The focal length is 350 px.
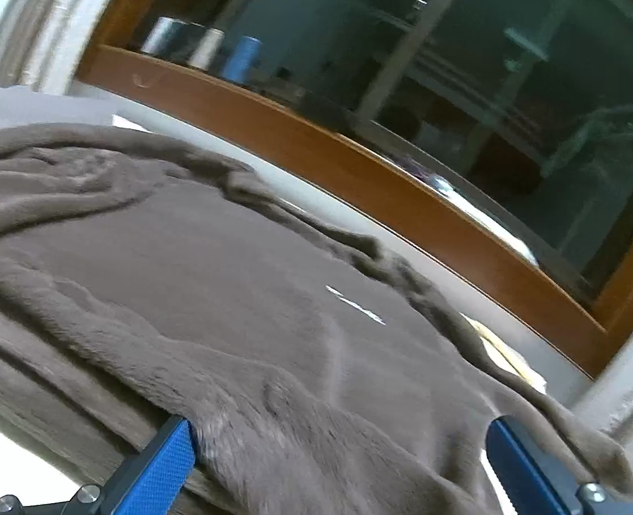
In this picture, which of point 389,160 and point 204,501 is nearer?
point 204,501

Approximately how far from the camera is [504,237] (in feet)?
2.083

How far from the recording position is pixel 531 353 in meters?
0.644

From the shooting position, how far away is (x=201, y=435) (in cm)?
10.2

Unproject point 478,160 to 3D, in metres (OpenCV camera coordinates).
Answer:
(0.344, -0.224, 0.688)

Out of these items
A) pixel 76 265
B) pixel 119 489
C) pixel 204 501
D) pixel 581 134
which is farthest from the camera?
pixel 581 134

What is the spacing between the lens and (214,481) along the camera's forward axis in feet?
0.323

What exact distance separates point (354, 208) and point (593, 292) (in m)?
0.628

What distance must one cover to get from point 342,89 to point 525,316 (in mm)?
631

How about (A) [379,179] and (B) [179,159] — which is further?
(A) [379,179]

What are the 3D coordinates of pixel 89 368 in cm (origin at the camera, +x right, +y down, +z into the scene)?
(-9.3, 4.0, 11.5)

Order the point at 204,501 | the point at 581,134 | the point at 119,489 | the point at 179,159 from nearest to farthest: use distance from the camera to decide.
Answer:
the point at 119,489
the point at 204,501
the point at 179,159
the point at 581,134

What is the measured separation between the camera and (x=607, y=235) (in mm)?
631

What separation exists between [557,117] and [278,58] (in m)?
0.655

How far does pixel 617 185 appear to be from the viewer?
60.3 centimetres

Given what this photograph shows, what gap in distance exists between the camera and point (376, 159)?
2.142 ft

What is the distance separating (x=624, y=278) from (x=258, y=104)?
928 mm

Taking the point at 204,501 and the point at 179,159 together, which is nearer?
the point at 204,501

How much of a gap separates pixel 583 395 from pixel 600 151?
0.604 m

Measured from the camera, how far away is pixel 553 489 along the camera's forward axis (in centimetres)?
5.5

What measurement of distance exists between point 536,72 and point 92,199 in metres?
0.861

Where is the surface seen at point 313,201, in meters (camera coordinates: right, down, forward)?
(-0.006, -0.112, 0.697)

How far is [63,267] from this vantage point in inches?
7.37
